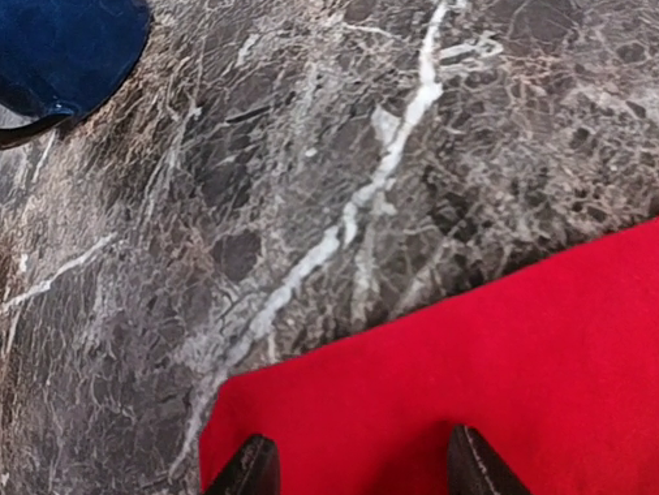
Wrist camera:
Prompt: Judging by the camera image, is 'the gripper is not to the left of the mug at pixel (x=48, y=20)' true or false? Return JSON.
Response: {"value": "true"}

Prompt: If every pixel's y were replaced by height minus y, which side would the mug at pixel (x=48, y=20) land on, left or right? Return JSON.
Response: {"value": "left"}

